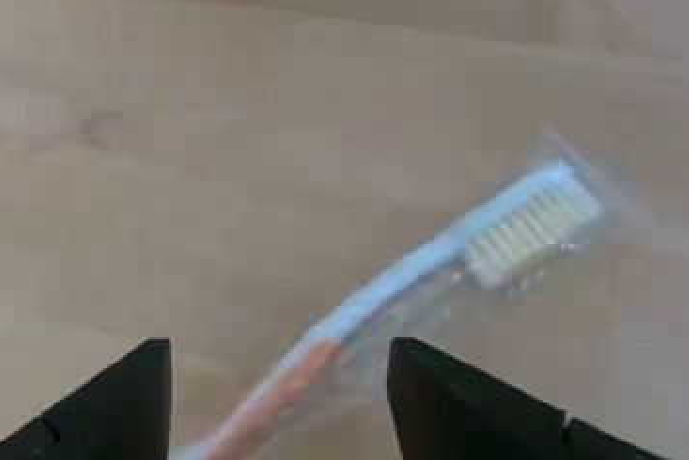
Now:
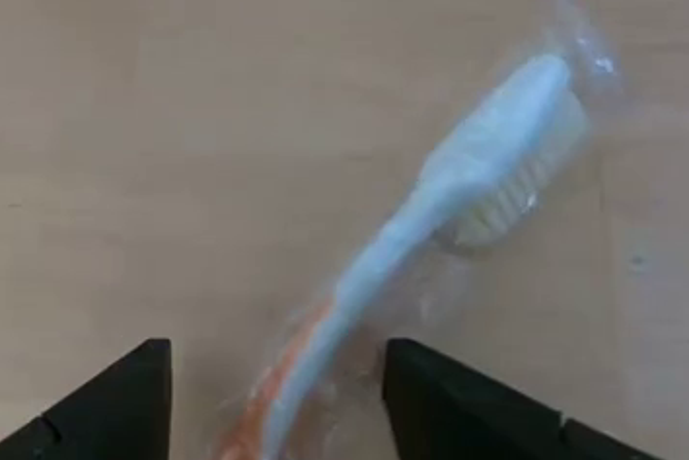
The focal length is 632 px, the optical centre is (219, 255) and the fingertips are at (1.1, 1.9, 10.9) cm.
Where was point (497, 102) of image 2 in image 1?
[518, 185]
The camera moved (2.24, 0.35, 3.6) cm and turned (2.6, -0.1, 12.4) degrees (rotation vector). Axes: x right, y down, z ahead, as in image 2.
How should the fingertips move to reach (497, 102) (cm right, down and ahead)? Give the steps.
In image 1: (518, 185)
Lens distortion: small
With the camera's turn undone = (518, 185) rotated by (-2.6, 0.1, -12.4) degrees = (499, 151)
Disparity in y = 151 - 102 = 49 px
Pixels from centre = 151 - 255 = -104 px
Depth = (focal length * move down - pixels from centre * move ahead) / disparity = (632 * 0.35 - (-104) * 3.6) / 49 = (221.2 - (-374.4)) / 49 = 595.6 / 49 = 12.2 cm
Right of the camera = (x - centre x) * depth / focal length = (497 - 219) * 12.2 / 632 = 5.4 cm
Down from the camera = (y - centre y) * depth / focal length = (102 - 255) * 12.2 / 632 = -3.0 cm
Offset = (right, down, depth) - fingertips = (5.4, -3.0, 12.2) - (1.1, 1.9, 10.9) = (4.3, -4.9, 1.3) cm
Between the fingers? no
